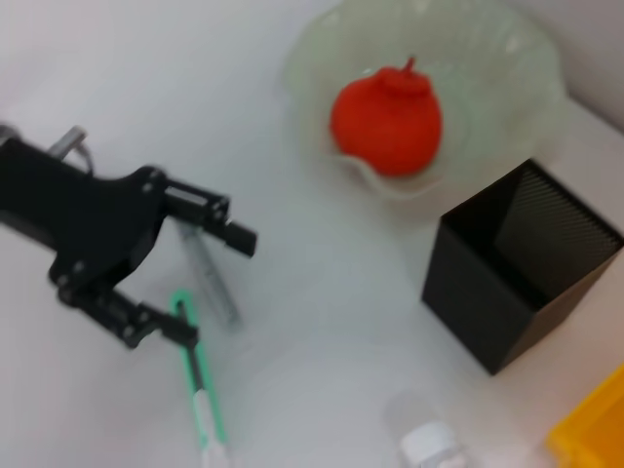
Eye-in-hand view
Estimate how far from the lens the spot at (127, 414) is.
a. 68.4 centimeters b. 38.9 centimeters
b. 38.9 centimeters
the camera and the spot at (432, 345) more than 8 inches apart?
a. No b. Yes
b. Yes
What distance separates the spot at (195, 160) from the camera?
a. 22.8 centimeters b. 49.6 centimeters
b. 49.6 centimeters
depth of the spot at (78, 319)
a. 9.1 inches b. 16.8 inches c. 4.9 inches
b. 16.8 inches
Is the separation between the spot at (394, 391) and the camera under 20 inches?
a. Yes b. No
a. Yes
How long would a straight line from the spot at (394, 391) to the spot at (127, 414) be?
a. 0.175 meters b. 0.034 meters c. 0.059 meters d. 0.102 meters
a. 0.175 meters
